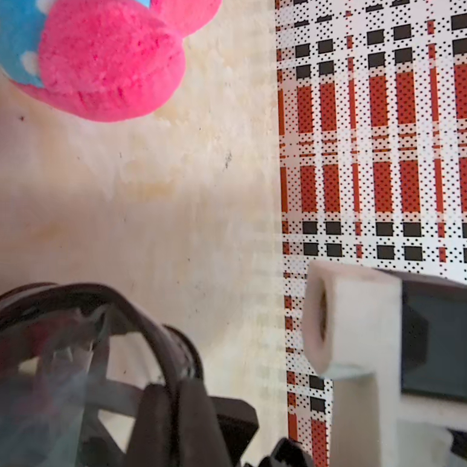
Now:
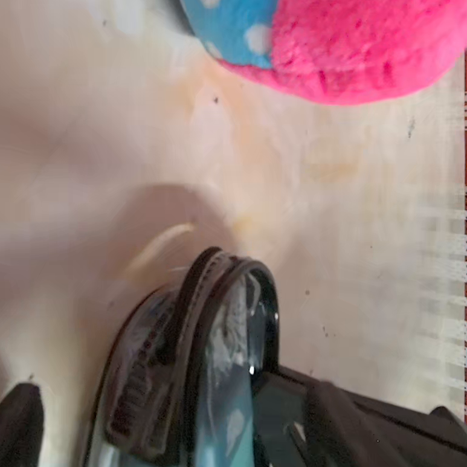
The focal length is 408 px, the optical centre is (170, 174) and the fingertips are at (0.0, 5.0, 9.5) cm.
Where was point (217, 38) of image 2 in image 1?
[2, 60]
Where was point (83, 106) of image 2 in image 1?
out of view
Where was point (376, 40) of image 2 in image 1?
[108, 70]
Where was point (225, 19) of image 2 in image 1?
[4, 43]
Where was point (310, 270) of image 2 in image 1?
[126, 277]
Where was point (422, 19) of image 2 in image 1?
[138, 57]
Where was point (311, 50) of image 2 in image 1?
[67, 74]
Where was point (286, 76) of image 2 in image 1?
[55, 95]
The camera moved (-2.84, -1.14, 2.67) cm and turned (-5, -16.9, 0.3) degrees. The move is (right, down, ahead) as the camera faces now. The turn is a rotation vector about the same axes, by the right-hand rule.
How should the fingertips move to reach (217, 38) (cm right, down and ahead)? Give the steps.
Same point in image 1: (2, 60)
Lens distortion: small
With the camera's turn undone = (2, 60) rotated by (5, 16.9, -0.3) degrees = (128, 31)
Parallax in x = 128 - 217 = -89 px
Pixels from centre = 128 - 170 = -42 px
Depth = (focal length × move right - pixels from centre × move ahead) / parallax = (408 × (-2.84) - (-42) × 2.67) / (-89) = (-1158.72 - (-112.14)) / (-89) = -1046.58 / (-89) = 11.8 cm
Right of the camera ≈ 1.3 cm
Down from the camera ≈ -3.7 cm
Offset = (right, down, depth) - fingertips = (1.3, -3.7, 11.8) - (0.0, 5.0, 9.5) = (1.3, -8.7, 2.3) cm
Between the fingers? no
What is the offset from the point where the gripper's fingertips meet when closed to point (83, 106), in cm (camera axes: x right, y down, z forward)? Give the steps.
Same point in image 1: out of view, so can't triangulate
Estimated depth ≈ 11.6 cm
Right of the camera = (x - centre x) × depth / focal length = (83 - 170) × 11.6 / 408 = -2.5 cm
Down from the camera = (y - centre y) × depth / focal length = (106 - 174) × 11.6 / 408 = -1.9 cm
Offset = (right, down, depth) - fingertips = (-2.5, -1.9, 11.6) - (0.0, 5.0, 9.5) = (-2.5, -6.9, 2.1) cm
Between the fingers? no
